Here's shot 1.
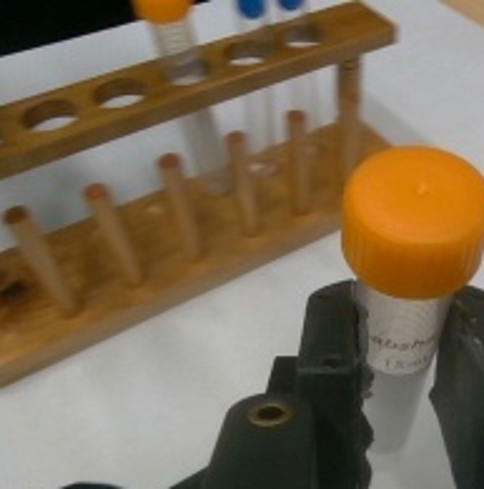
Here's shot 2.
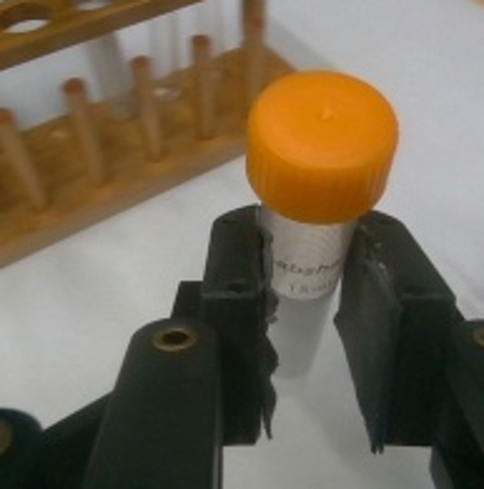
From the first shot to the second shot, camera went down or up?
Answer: down
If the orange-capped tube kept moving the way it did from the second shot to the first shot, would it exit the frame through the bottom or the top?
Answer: the bottom
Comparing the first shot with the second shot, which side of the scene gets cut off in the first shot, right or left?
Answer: right
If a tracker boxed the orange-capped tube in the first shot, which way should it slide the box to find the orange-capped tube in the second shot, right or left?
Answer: left
